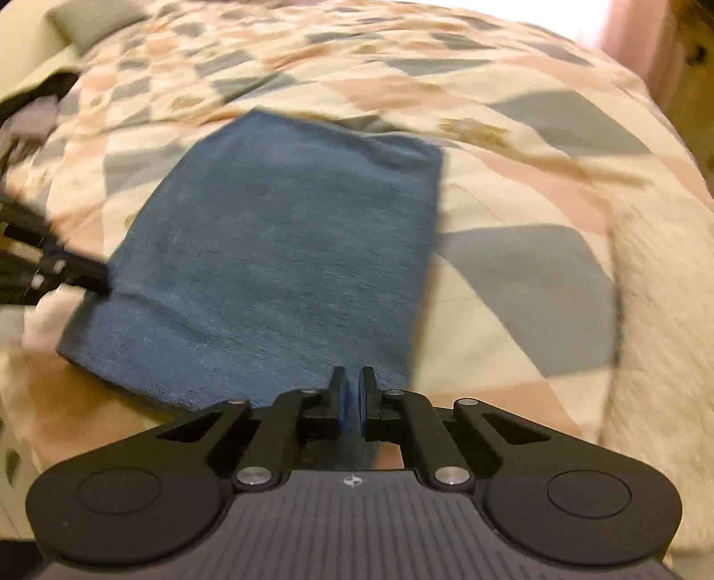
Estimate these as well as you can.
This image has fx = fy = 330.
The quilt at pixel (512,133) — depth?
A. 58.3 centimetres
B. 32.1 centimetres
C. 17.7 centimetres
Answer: B.
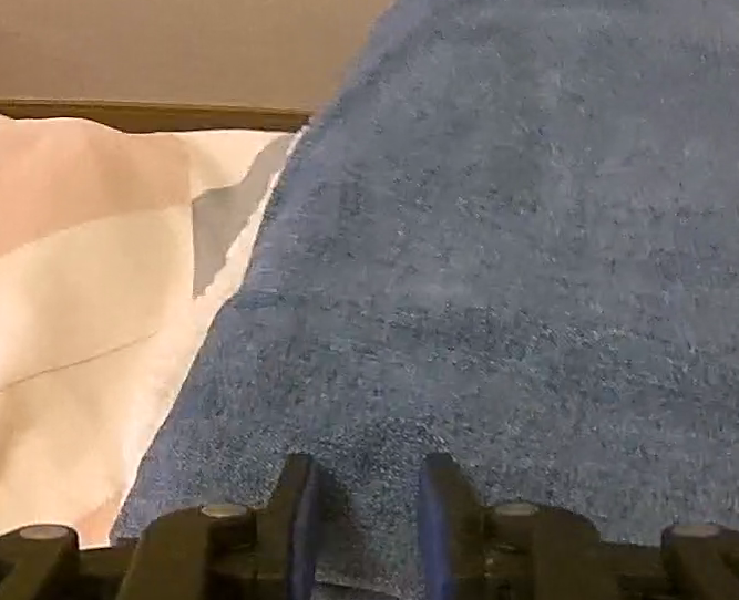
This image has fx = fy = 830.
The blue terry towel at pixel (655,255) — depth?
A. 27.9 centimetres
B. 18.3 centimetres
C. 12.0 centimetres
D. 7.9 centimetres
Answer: B.
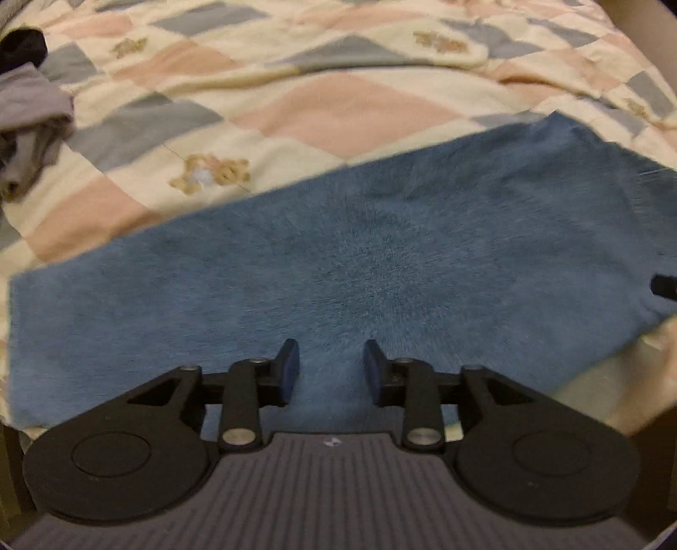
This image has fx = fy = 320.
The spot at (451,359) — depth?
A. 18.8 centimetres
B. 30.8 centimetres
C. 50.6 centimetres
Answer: A.
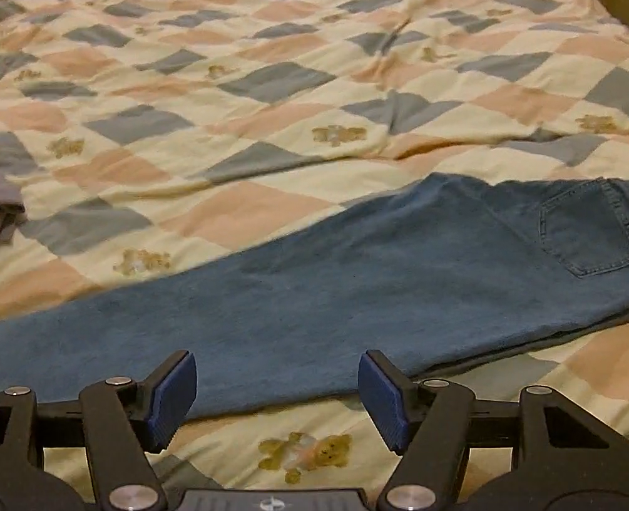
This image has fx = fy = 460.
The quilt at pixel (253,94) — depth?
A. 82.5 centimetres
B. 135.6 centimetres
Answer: A.
